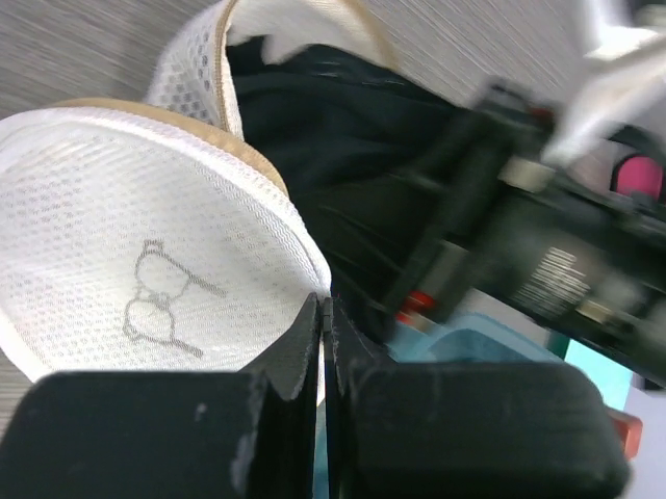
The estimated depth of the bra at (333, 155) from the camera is twenty centimetres.
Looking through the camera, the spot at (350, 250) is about nineteen centimetres away.
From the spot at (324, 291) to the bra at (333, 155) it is eight centimetres.
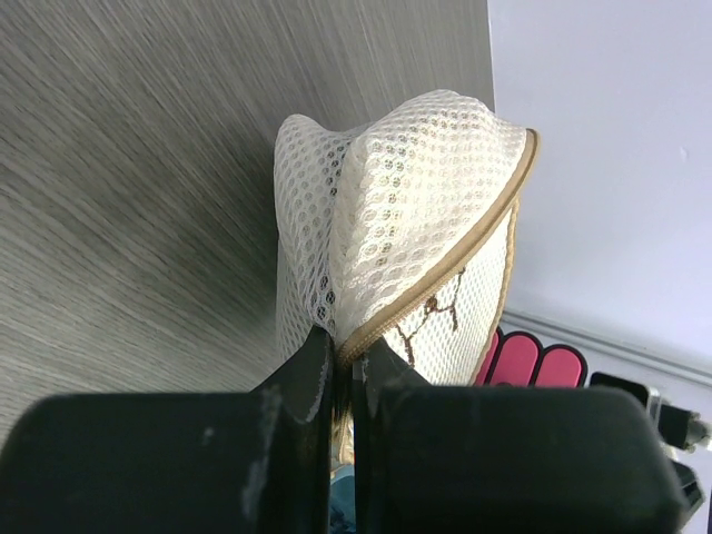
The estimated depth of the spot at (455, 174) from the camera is fourteen centimetres.
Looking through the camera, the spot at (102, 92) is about sixteen centimetres away.
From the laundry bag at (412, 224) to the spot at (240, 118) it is fourteen centimetres.
